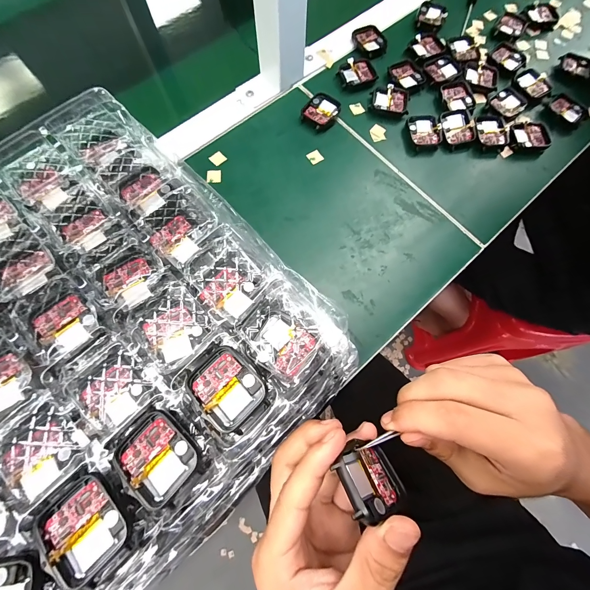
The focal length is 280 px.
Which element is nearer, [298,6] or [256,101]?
[298,6]

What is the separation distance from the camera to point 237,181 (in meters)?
0.31

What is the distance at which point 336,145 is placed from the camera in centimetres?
33.2

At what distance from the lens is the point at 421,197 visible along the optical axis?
0.31 metres

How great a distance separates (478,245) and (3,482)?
0.42 m

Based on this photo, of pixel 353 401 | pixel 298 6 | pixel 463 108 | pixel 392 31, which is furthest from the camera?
pixel 353 401

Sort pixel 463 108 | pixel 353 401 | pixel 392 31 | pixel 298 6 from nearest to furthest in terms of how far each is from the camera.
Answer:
1. pixel 298 6
2. pixel 463 108
3. pixel 392 31
4. pixel 353 401

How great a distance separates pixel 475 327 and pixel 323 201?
1.969 ft

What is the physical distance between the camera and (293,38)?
30.3 cm

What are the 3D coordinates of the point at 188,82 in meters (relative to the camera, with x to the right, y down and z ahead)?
(-0.268, -0.533, 0.703)

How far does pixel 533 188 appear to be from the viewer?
1.044 feet

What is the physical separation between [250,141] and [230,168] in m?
0.04

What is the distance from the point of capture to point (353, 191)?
1.042ft

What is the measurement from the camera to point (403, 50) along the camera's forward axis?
1.207ft

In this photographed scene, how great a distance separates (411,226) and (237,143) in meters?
0.22

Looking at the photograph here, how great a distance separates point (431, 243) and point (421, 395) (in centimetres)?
18.7

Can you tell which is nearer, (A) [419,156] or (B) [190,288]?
(B) [190,288]

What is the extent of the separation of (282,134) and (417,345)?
80.5 cm

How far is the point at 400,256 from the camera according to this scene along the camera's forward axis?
295 mm

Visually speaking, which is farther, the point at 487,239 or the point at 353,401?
the point at 353,401

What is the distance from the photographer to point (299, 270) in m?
0.29

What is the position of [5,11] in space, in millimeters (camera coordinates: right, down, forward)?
(-412, -404, 399)

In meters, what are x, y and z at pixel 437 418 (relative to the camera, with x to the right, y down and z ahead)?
(0.080, 0.069, 0.157)
